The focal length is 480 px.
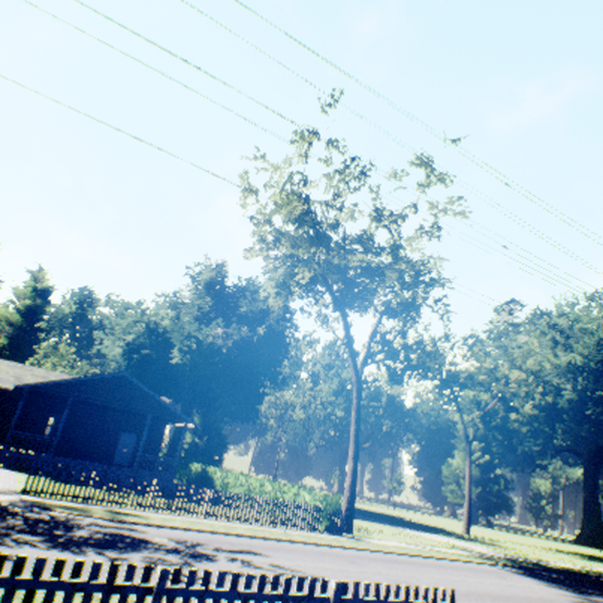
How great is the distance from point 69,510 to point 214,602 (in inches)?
508

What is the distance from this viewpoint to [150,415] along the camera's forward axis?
3206 cm

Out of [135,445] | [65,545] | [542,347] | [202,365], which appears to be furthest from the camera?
[542,347]

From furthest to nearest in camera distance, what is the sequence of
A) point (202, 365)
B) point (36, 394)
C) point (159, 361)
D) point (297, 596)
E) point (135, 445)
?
point (159, 361), point (202, 365), point (135, 445), point (36, 394), point (297, 596)

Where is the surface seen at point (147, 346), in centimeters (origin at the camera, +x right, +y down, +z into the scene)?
(-1610, 465, 5050)

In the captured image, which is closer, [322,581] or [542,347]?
[322,581]

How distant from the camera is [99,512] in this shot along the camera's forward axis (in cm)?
1739

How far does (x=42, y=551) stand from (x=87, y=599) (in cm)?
697

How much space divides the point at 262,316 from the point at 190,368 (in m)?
9.27

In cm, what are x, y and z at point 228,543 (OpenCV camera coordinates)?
(-247, 818, 1650)

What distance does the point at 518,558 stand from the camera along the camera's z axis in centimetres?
2968

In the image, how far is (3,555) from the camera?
5116 mm

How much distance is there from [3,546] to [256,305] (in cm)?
4044

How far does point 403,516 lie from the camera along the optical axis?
57125 millimetres

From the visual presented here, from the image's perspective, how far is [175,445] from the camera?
5252 centimetres

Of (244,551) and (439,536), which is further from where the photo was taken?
(439,536)

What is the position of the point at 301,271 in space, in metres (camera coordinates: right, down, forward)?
(0.02, -1.82, 28.75)

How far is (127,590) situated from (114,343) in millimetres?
50269

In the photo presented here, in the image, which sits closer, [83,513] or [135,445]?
[83,513]

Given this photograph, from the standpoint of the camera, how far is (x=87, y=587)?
5394 mm

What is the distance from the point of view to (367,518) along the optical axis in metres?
42.5

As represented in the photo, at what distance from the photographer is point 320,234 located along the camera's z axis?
30.2 metres

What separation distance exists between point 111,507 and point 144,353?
3002 cm
